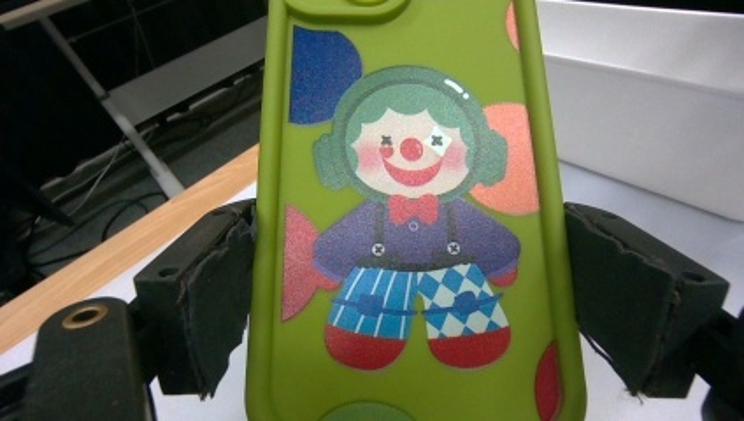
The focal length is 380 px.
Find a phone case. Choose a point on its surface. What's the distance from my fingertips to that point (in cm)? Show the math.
Where the fingertips would meet: at (404, 236), depth ≈ 11.4 cm
Phone case: at (414, 323), depth ≈ 8.2 cm
Ahead = object depth − fingertip depth = 8.2 − 11.4 = -3.2 cm
Right of the fingertips ≈ 0.0 cm
Down from the fingertips ≈ 1.7 cm
Distance = √(ahead² + right² + down²) = √((-3.2)² + 0.0² + 1.7²) = 3.6 cm
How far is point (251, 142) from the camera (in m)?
1.726
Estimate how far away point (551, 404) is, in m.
0.080
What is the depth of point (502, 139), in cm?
9.1
